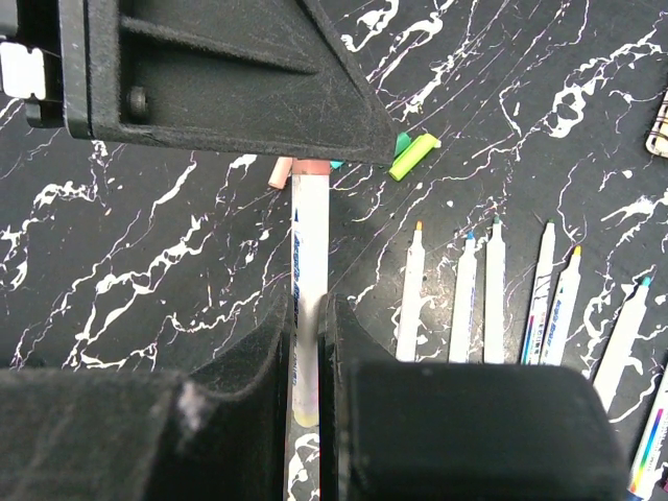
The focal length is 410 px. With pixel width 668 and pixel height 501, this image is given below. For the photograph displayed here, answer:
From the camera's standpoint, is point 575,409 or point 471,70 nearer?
point 575,409

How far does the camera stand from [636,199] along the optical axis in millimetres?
287

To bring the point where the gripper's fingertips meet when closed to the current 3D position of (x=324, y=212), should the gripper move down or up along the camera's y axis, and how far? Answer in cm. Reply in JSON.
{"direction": "up", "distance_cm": 3.1}

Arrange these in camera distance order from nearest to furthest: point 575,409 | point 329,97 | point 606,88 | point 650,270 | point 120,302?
point 575,409 → point 329,97 → point 650,270 → point 606,88 → point 120,302

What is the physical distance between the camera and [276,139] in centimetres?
11.6

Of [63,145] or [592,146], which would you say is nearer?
[592,146]

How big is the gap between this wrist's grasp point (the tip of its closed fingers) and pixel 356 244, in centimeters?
17.1

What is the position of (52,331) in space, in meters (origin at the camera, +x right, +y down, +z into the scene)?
(-0.244, 0.067, 0.352)

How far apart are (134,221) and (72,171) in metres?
0.083

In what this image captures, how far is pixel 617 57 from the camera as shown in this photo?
30.3 centimetres

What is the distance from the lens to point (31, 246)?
0.367m

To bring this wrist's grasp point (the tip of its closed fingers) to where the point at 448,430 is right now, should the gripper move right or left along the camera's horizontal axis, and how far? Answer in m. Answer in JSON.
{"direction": "right", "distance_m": 0.017}

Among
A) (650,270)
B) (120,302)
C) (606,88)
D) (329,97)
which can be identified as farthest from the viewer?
(120,302)

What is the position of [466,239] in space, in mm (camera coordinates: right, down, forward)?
(97, -11, 304)

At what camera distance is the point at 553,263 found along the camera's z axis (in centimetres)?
29.1

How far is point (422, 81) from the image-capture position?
1.069ft

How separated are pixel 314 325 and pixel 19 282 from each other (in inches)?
13.94

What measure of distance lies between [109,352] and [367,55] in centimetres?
32.7

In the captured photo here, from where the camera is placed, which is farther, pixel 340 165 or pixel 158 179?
pixel 158 179

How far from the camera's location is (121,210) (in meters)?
0.356

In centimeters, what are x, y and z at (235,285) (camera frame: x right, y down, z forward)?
(-8.0, 2.5, 32.9)

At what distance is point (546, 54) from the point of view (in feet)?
1.024

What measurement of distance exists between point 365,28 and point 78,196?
0.954 feet

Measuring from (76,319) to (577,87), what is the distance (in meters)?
0.445

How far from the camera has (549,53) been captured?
0.312 metres

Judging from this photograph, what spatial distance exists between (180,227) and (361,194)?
15.4 centimetres

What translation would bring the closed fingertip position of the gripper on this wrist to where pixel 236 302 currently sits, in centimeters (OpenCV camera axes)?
(-7.0, 2.1, 17.8)
